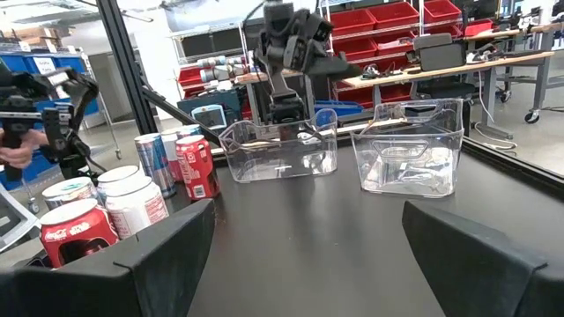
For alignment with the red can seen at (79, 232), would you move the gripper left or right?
Left.

